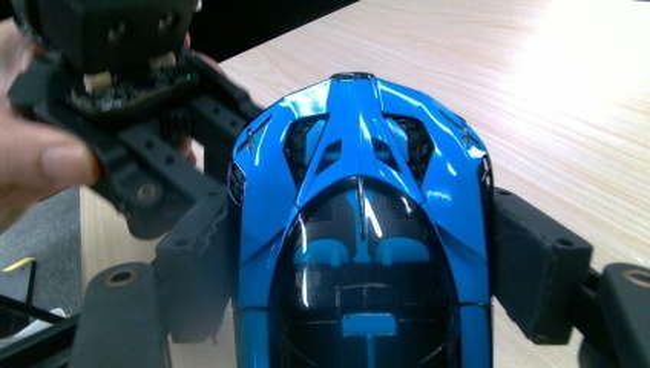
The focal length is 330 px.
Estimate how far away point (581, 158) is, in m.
0.225
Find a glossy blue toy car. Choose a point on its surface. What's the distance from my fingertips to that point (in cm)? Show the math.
Where the fingertips would meet: pixel (350, 209), depth ≈ 11.2 cm
Glossy blue toy car: pixel (359, 177), depth ≈ 7.3 cm
Ahead = object depth − fingertip depth = 7.3 − 11.2 = -3.9 cm
Right of the fingertips ≈ -0.1 cm
Down from the fingertips ≈ -1.0 cm
Distance = √(ahead² + right² + down²) = √((-3.9)² + (-0.1)² + (-1.0)²) = 4.0 cm
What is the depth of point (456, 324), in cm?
7.0
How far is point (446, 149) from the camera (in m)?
0.078
